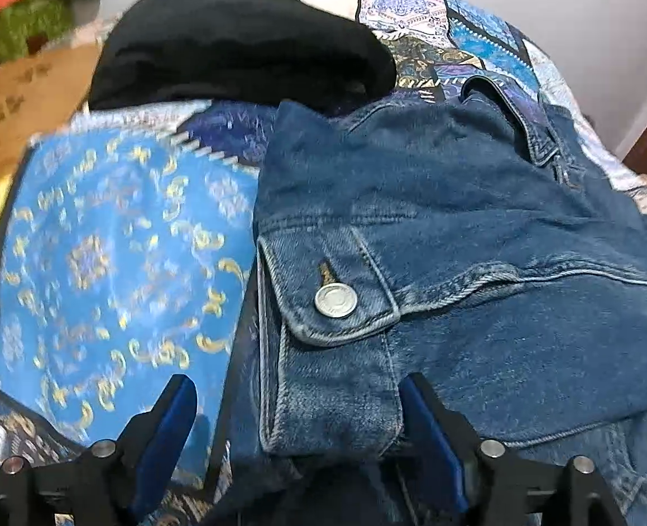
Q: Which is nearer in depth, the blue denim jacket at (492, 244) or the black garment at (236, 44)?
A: It looks like the blue denim jacket is nearer.
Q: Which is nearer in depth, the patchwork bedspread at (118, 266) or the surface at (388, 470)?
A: It looks like the surface at (388, 470) is nearer.
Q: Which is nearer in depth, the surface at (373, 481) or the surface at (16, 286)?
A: It looks like the surface at (373, 481) is nearer.
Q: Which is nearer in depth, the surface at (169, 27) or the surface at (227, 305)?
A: It looks like the surface at (227, 305) is nearer.
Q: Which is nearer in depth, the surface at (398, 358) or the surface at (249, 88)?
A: It looks like the surface at (398, 358) is nearer.
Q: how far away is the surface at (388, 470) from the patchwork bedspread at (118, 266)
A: Somewhere around 16.2 cm.
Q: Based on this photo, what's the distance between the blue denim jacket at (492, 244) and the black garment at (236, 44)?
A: I get 23.5 cm.
